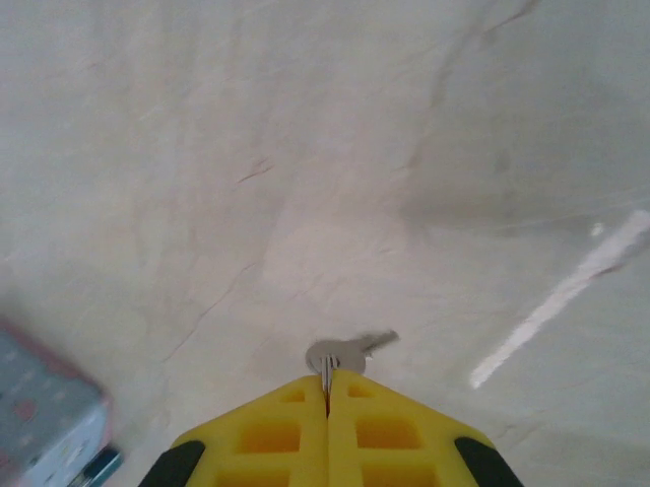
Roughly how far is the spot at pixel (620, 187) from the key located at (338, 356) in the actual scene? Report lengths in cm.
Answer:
11.3
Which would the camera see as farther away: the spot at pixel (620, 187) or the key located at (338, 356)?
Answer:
key located at (338, 356)
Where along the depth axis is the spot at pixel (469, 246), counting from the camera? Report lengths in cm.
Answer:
12.3
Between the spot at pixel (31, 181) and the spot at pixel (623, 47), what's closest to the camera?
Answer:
spot at pixel (623, 47)
